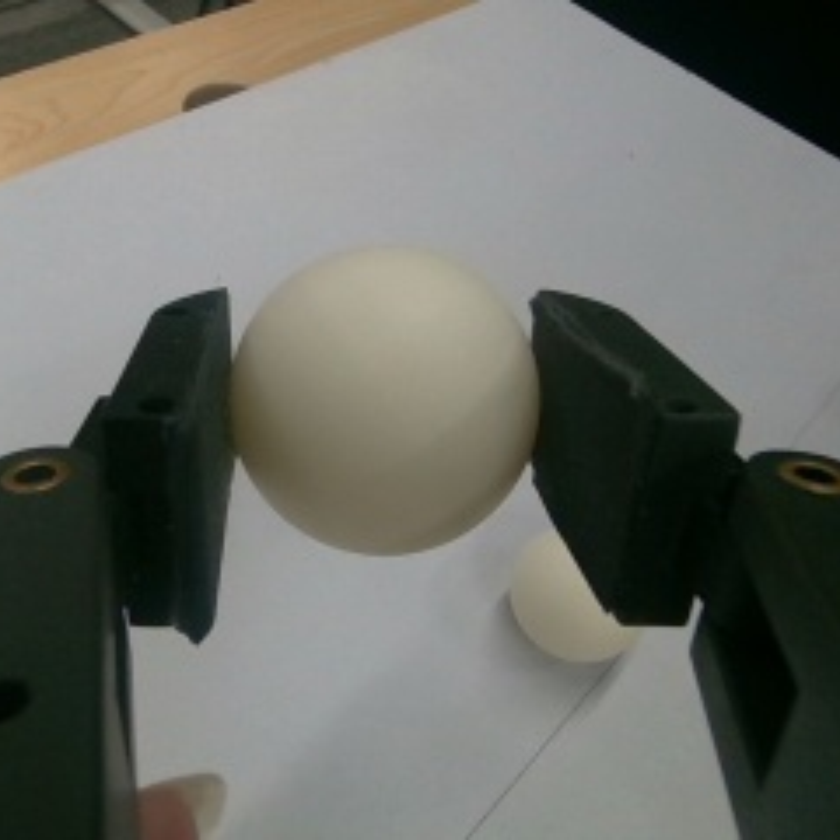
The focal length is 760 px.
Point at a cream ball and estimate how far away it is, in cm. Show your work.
Location: (383, 400)
Edge pixels: (232, 402), (537, 402)
Size in the image = 537 − 232 = 305 px
Physical size ≈ 4.3 cm
Distance = focal length × physical size ÷ size in the image = 760 × 4.3 ÷ 305 = 10.7 cm
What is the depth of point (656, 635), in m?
0.244
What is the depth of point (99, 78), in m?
0.418
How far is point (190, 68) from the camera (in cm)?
43.6
